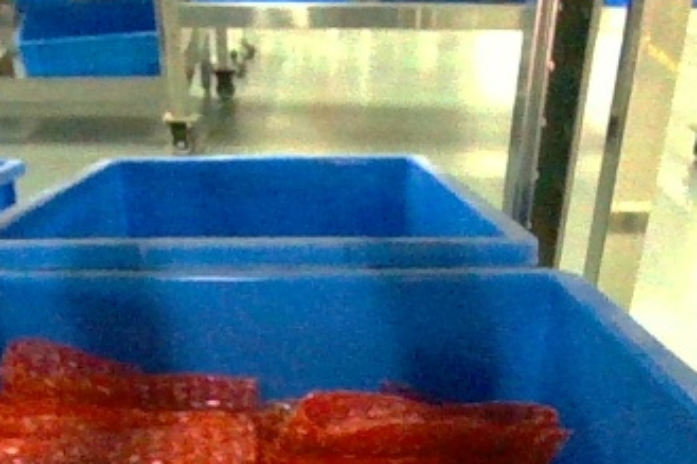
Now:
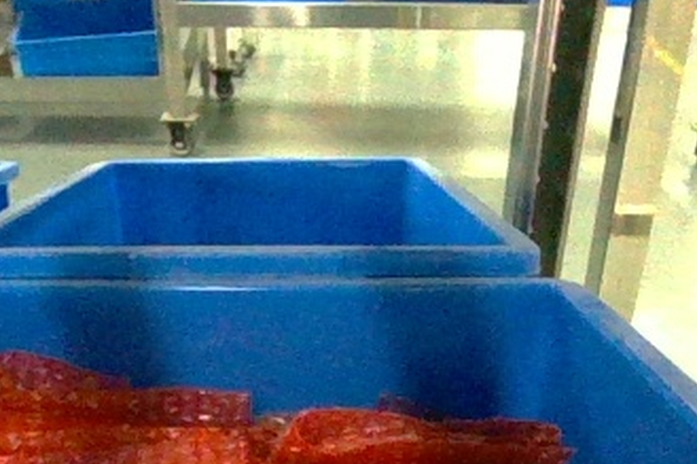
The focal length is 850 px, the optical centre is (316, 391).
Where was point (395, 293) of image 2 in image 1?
[397, 283]
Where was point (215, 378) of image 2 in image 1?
[223, 364]
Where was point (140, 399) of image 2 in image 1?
[151, 385]
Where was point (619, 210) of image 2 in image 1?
[616, 208]
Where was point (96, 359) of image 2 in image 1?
[107, 347]
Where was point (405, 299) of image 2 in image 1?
[407, 289]
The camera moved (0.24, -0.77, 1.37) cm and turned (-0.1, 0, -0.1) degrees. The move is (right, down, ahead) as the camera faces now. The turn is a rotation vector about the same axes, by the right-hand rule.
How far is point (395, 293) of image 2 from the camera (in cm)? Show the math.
Same point in image 1: (397, 283)
Lens distortion: small
With the camera's turn undone = (397, 283) rotated by (0.1, 0, 0.1) degrees = (397, 282)
Disparity in y = 282 - 293 = -11 px
Pixels from centre = 282 - 391 = -109 px
Depth = (focal length * move down - pixels from centre * move ahead) / disparity = (850 * (-0.77) - (-109) * 1.37) / (-11) = (-654.5 - (-149.33)) / (-11) = -505.17 / (-11) = 45.9 cm
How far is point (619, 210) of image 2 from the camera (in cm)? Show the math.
Same point in image 1: (616, 208)
Lens distortion: small
With the camera's turn undone = (616, 208) rotated by (0.1, 0, 0.1) degrees = (616, 207)
Disparity in x = 616 - 619 = -3 px, too small to triangulate
Estimated depth ≈ 73.1 cm
